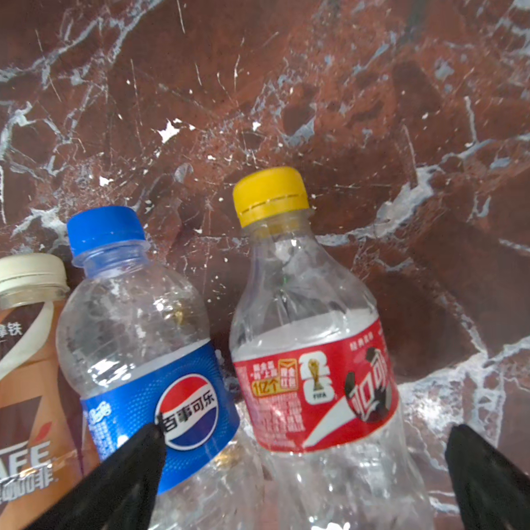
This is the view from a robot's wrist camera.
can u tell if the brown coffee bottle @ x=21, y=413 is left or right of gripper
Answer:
Pretty sure it's left.
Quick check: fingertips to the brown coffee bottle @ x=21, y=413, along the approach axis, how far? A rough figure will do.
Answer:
4 cm or so.
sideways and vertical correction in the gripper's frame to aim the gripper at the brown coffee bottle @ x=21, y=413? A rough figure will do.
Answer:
It's 13 cm left and 3 cm down.
